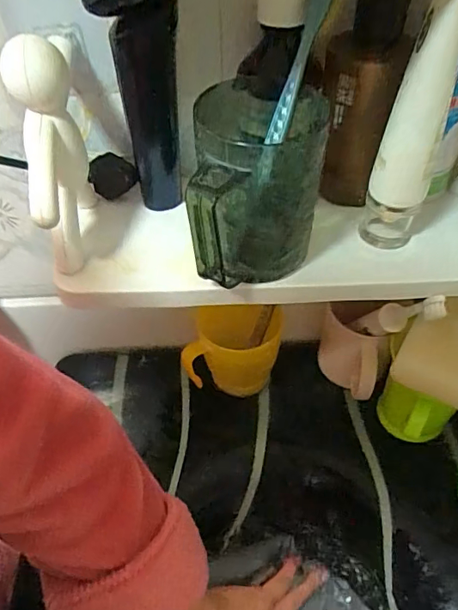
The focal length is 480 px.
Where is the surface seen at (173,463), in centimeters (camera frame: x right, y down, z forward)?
(-6.0, 17.4, 49.3)

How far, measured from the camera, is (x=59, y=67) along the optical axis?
0.988ft

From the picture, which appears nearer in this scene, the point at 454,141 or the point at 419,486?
the point at 454,141

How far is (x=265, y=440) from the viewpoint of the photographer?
52.4 centimetres

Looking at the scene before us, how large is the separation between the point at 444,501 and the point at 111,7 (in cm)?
47.8

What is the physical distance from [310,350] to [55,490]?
368 mm

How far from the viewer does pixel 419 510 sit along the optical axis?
0.448 metres

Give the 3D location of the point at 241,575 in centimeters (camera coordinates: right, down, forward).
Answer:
(1.2, 26.5, 42.9)

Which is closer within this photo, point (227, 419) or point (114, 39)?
point (114, 39)

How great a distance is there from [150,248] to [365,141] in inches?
6.49

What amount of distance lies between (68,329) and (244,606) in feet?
1.150

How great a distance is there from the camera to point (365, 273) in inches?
13.53

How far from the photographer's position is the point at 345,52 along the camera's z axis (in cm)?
33.5

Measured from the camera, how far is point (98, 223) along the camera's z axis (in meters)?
0.383

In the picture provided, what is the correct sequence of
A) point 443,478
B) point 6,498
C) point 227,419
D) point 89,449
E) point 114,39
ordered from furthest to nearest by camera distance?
1. point 227,419
2. point 443,478
3. point 114,39
4. point 89,449
5. point 6,498

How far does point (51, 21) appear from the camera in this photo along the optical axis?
34.8 cm

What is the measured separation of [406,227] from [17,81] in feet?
0.871

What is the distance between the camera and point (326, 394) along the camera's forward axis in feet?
1.780

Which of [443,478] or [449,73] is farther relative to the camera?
[443,478]

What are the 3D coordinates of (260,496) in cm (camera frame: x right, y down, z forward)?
(3.5, 21.5, 50.1)

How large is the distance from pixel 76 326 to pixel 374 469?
1.202 ft

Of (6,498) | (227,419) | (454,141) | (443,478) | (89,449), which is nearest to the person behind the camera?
(6,498)

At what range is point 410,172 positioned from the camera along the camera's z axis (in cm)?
32.0
